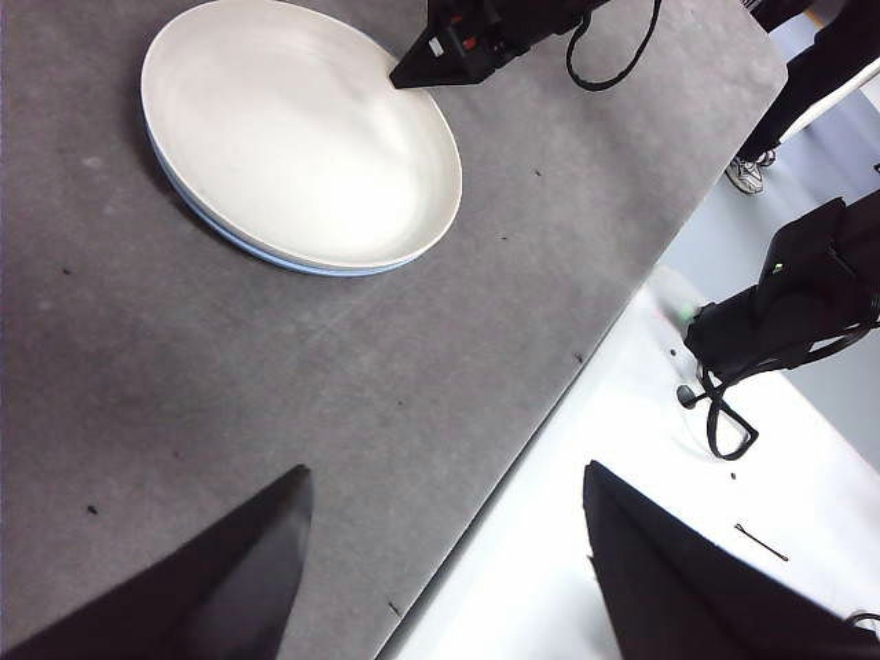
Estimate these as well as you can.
Input: how far the white plate at (327, 168) from gripper fingers
Say it as you would aloud.
Output: three hundred thirty-nine millimetres
